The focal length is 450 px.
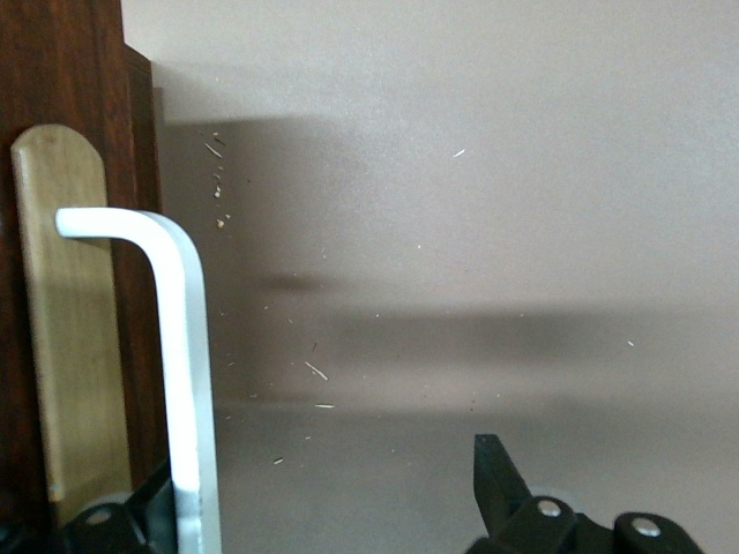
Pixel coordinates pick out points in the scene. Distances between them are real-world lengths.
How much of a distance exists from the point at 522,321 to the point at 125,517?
211mm

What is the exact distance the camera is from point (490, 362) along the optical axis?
260mm

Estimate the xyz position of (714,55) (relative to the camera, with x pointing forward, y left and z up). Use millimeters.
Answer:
(227, -174, 115)

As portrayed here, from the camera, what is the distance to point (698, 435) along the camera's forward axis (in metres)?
0.25

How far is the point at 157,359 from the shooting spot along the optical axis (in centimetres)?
17.8

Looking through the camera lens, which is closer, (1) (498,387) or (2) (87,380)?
(2) (87,380)

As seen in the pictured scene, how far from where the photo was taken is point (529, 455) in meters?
0.27

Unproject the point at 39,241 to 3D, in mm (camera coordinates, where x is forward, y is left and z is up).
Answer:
(118, 89, 11)

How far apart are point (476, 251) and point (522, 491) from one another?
156 millimetres

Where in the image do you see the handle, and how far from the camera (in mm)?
(186, 382), 114 mm

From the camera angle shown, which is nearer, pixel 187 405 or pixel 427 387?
pixel 187 405

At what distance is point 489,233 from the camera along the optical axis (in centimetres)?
25.0

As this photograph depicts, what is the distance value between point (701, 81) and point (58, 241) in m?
0.29

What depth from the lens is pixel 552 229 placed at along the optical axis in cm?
24.6

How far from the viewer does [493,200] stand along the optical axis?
247 mm

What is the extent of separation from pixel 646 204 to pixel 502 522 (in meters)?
0.20

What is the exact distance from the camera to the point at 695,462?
10.09 inches

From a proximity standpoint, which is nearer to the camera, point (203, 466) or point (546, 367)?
point (203, 466)
